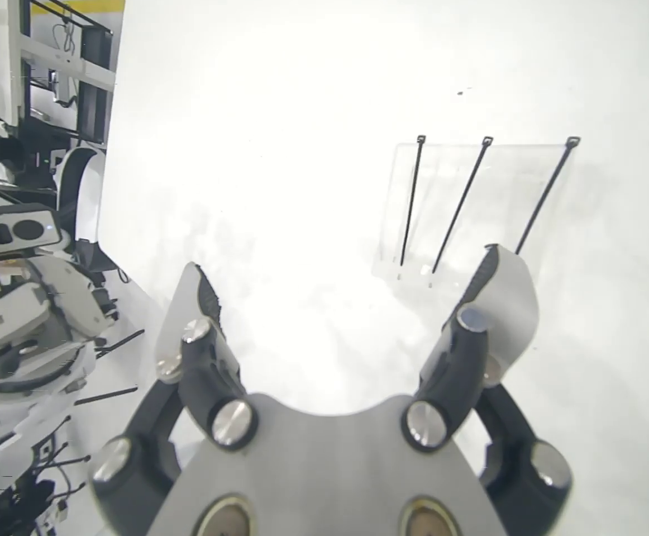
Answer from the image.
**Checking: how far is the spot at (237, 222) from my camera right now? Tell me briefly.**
It's roughly 31 cm from the lens.

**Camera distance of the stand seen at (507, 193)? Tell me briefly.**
Estimated at 15 cm.

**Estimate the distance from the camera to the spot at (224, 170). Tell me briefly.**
The spot at (224, 170) sits about 31 cm away.

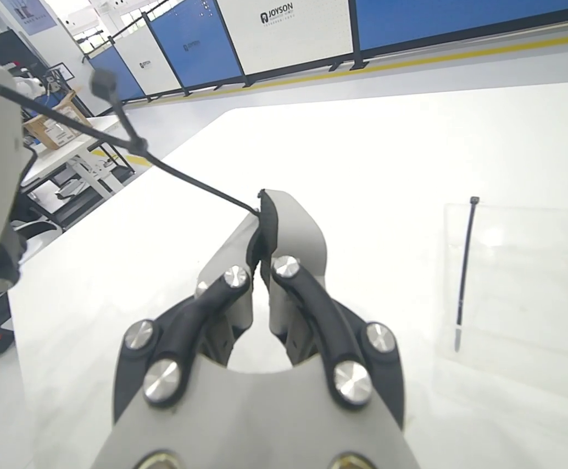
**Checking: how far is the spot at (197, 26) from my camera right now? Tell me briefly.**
It's roughly 223 cm from the lens.

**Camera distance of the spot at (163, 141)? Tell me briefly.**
Estimated at 228 cm.

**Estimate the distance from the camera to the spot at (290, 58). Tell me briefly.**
The spot at (290, 58) sits about 210 cm away.

